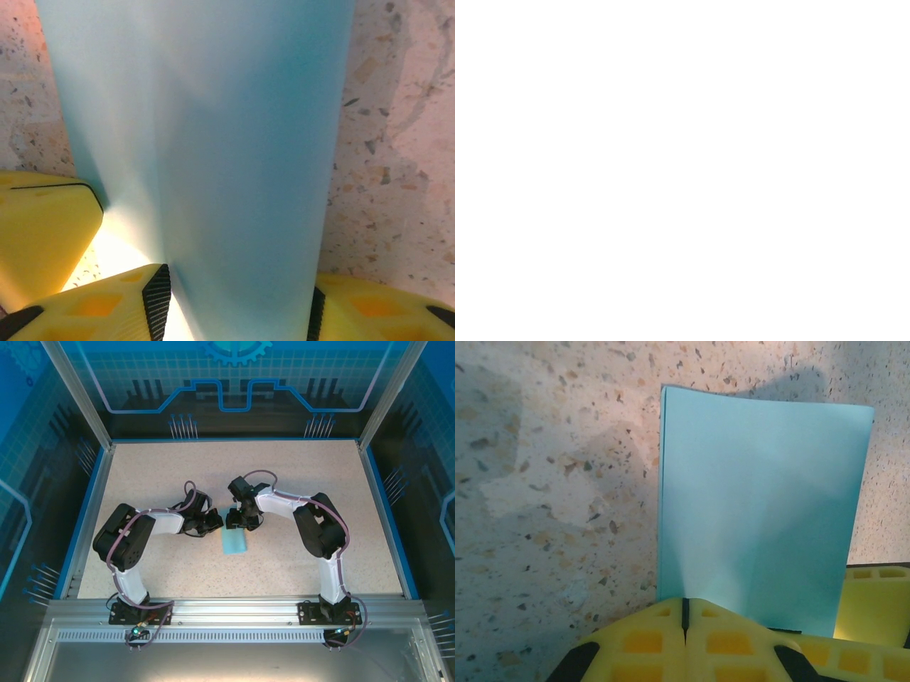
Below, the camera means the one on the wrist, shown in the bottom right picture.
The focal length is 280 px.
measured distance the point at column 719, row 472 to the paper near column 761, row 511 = 27 mm
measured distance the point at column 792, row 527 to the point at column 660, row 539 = 62 mm
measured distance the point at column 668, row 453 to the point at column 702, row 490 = 17 mm
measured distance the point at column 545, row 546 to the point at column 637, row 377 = 46 mm
